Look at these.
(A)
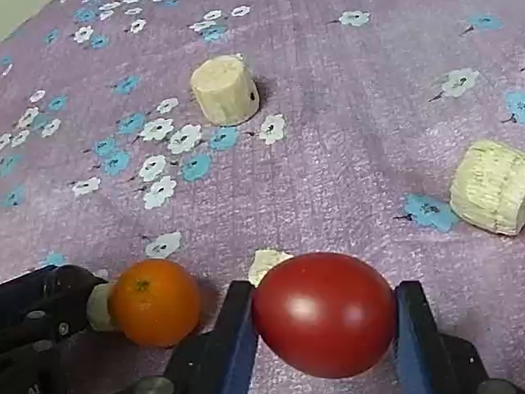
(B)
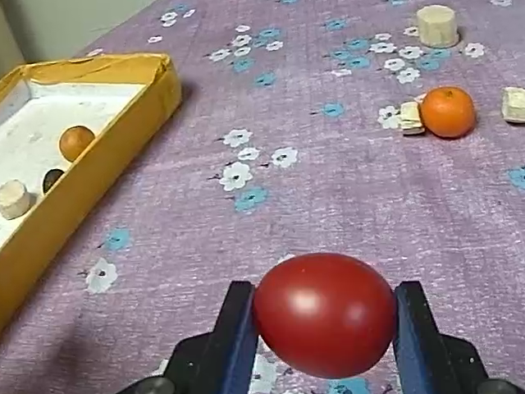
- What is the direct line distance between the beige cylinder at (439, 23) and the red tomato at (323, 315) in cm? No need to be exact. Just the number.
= 36
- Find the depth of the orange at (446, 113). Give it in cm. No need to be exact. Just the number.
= 30
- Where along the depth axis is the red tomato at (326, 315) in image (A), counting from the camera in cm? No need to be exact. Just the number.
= 10
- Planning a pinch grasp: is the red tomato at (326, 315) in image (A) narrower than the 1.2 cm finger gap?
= no
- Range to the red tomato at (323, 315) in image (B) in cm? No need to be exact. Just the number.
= 10
